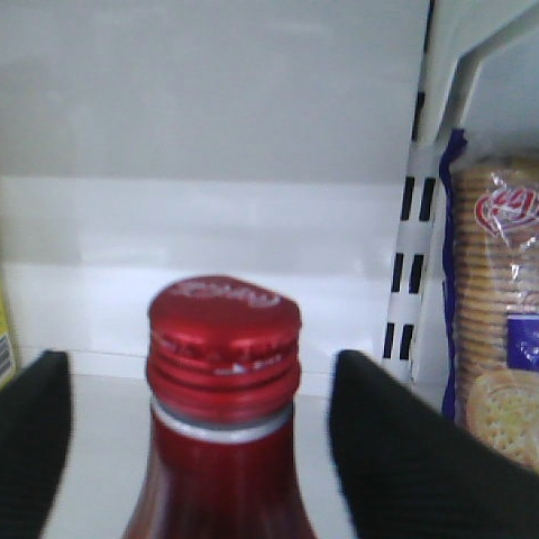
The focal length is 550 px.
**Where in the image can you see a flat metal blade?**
Not visible.

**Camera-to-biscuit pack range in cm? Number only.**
26.1

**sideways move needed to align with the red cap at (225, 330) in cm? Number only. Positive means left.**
-0.3

